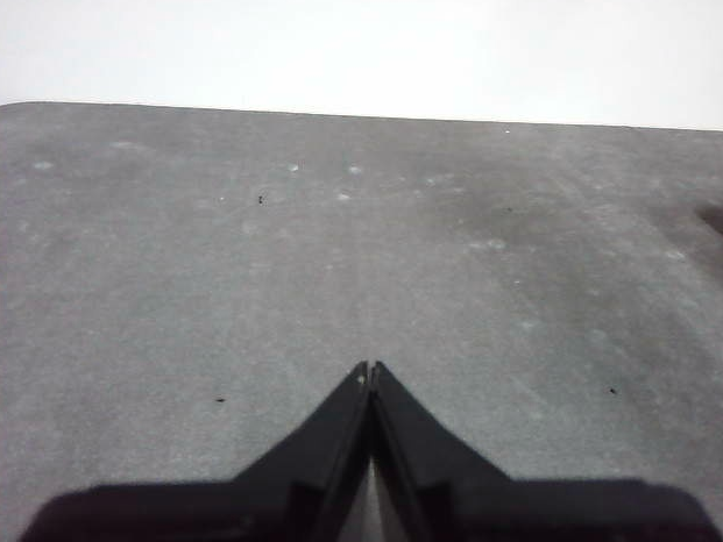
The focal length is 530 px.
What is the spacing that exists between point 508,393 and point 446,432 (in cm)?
21.2

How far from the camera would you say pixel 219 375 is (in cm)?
29.0

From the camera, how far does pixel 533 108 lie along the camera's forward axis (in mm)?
741

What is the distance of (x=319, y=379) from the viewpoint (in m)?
0.292

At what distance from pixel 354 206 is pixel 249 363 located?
8.83 inches

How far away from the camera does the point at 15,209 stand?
43.5 cm

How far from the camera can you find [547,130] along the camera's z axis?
2.385ft

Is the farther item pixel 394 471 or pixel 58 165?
pixel 58 165

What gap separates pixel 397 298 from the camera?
0.365 metres

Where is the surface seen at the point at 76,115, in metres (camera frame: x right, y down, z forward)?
(-0.341, -0.186, 0.641)

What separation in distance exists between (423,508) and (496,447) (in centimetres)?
20.6

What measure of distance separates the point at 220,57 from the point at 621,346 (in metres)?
0.571

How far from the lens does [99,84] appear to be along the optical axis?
67.4cm

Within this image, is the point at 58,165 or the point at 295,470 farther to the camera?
the point at 58,165

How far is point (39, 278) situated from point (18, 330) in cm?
5.6

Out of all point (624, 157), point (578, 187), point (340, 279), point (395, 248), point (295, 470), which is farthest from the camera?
point (624, 157)

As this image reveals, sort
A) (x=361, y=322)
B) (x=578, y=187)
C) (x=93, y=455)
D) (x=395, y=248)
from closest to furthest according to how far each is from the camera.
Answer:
(x=93, y=455) → (x=361, y=322) → (x=395, y=248) → (x=578, y=187)

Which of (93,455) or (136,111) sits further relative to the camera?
(136,111)

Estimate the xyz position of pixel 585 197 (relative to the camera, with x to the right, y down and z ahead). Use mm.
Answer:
(228, -76, 539)

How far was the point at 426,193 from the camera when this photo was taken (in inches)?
20.51

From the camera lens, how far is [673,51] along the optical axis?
2.338 ft

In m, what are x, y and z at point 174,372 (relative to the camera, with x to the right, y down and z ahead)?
(-0.102, 0.055, 0.290)

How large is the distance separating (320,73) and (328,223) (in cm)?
32.2
